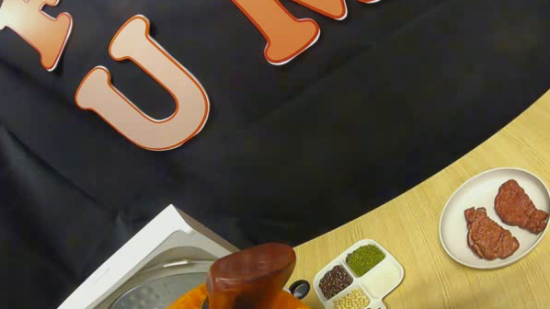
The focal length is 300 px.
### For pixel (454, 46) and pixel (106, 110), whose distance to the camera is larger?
Pixel (106, 110).

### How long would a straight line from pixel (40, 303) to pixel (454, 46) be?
43.9 inches.

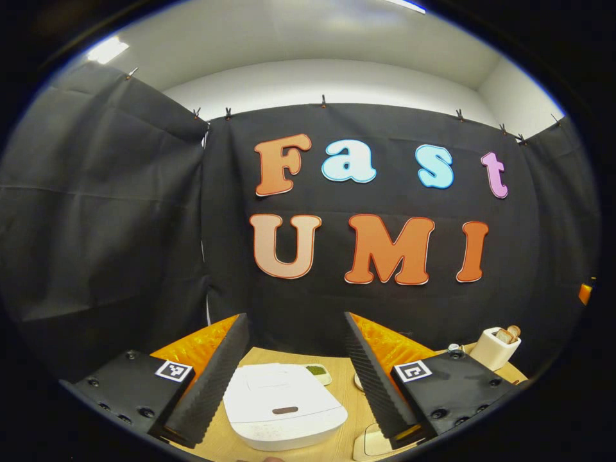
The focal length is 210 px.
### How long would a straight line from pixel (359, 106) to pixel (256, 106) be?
21.9 inches.

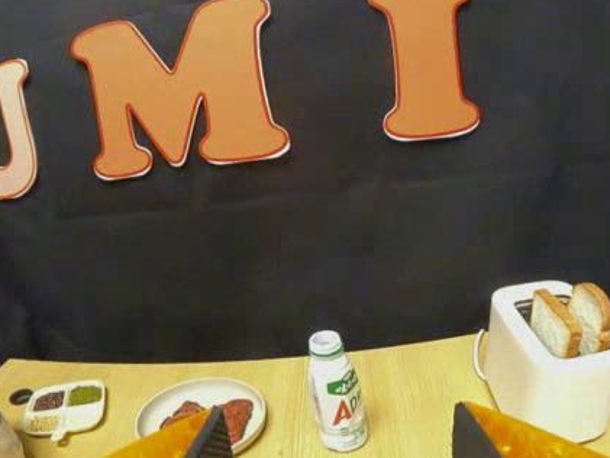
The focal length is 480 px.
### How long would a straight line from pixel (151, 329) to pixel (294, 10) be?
29.1 inches.

